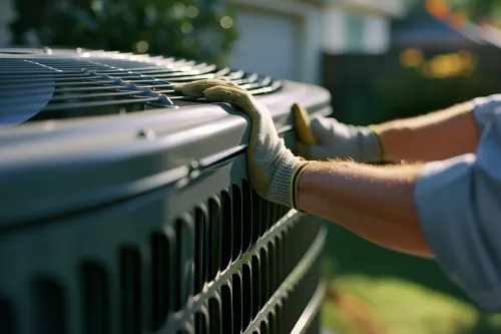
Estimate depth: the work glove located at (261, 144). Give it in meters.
Its depth is about 1.402 m.
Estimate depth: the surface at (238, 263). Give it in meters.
Its depth is about 1.367 m.
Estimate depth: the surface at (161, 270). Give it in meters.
Its depth is about 1.175 m.
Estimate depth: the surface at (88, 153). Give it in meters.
Its depth is about 1.066 m.
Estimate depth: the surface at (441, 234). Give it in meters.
Its depth is about 1.328 m.
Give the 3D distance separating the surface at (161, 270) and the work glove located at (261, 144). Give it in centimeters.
approx 28.7 cm
